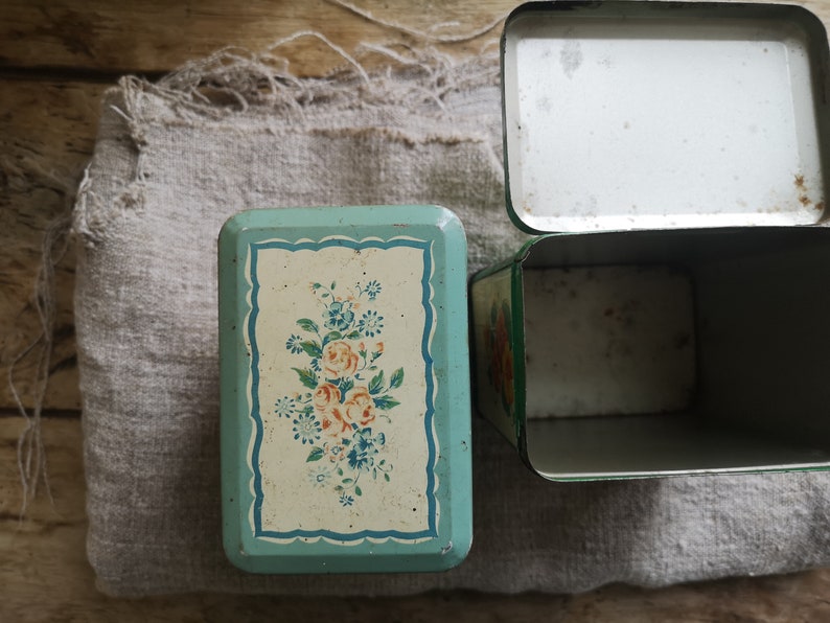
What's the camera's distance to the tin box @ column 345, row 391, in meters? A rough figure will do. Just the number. 0.40
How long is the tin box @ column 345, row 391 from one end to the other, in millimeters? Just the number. 135
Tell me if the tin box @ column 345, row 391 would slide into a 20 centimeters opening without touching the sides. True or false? true
